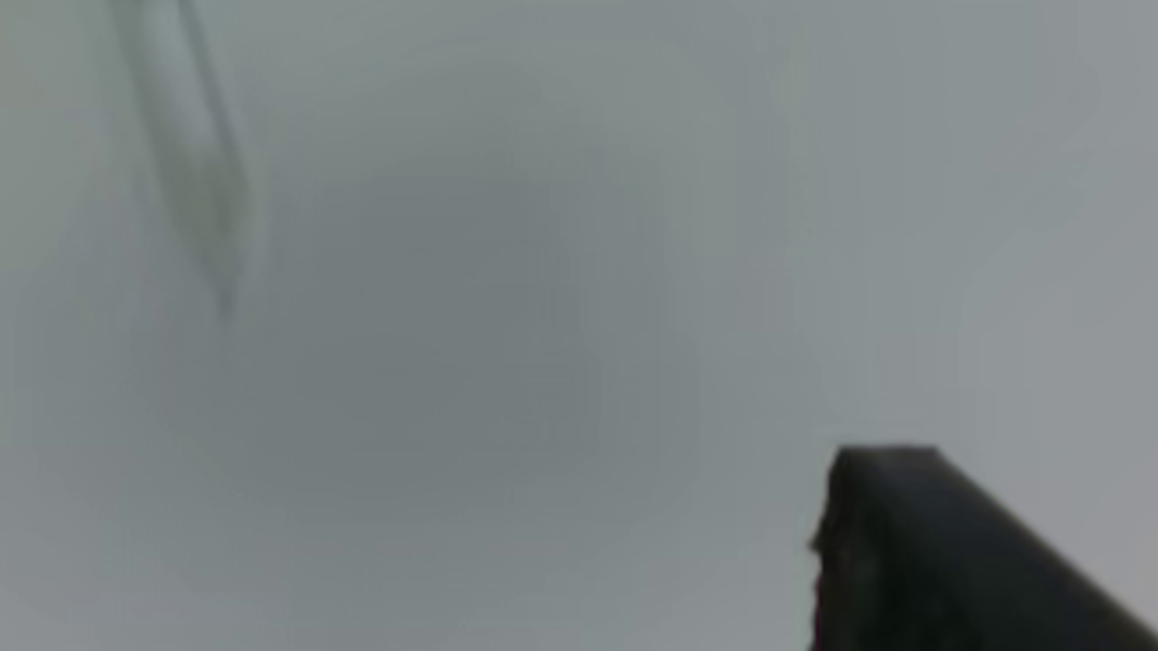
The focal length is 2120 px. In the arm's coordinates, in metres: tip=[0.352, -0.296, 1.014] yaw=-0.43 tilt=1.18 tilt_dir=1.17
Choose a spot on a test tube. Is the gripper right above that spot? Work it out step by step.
Test tube: pixel (176, 85)
Going straight down, the gripper lands: below the image
Error right in the image ~ -0.035 m
Error up in the image ~ 0.302 m
Image right, in the arm's axes = (cos(yaw), sin(yaw)) = (cos(-0.43), sin(-0.43)) = (0.909, -0.417)
Image up, in the arm's axes = (-sin(yaw), cos(yaw)) = (0.417, 0.909)
Move = error right * image right + error up * image up = -0.035 * (0.909, -0.417) + 0.302 * (0.417, 0.909) = (0.094, 0.289) m
Target = tip + move = (0.352, -0.296) + (0.094, 0.289) = (0.446, -0.007) m
Distance to move = sqrt(0.094**2 + 0.289**2) = 0.304 m
Lined up (within 0.02 m)? 0.304 >= 0.02, so no
